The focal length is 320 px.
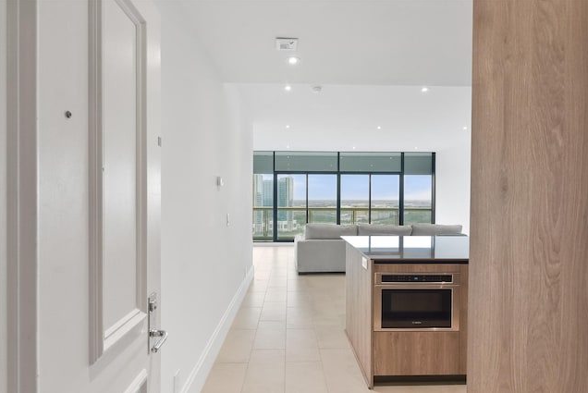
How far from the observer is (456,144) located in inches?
321

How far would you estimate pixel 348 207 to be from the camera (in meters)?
9.56

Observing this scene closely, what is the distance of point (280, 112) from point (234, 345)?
3519mm

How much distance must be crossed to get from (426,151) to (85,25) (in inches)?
392

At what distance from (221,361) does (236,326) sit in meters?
0.69

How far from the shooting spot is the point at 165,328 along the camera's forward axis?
1.66m

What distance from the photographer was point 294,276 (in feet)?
18.4

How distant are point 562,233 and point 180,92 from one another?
1859mm

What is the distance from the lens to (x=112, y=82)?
0.78m

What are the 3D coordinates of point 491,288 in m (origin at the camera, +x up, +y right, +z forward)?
(-0.29, 0.62, 0.99)

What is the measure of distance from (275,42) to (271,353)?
251cm

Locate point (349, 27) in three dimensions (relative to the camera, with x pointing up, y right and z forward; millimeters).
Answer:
(1079, 356, 2022)

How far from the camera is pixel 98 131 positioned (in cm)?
72

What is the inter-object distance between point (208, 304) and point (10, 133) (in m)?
2.23

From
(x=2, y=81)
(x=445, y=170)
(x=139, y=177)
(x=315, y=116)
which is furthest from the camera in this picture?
(x=445, y=170)

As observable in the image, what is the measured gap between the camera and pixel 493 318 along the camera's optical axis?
0.98 meters

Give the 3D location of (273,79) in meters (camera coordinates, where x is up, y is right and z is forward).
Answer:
(1.09, -0.20, 2.97)

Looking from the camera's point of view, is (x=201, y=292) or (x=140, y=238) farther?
(x=201, y=292)

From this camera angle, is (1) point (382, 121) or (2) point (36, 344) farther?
(1) point (382, 121)

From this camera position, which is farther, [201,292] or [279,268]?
[279,268]

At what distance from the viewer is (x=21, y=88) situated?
520 millimetres

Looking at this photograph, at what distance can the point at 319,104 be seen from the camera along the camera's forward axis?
4637mm

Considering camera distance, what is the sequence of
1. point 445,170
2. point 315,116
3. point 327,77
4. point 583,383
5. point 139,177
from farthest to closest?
point 445,170 → point 315,116 → point 327,77 → point 139,177 → point 583,383
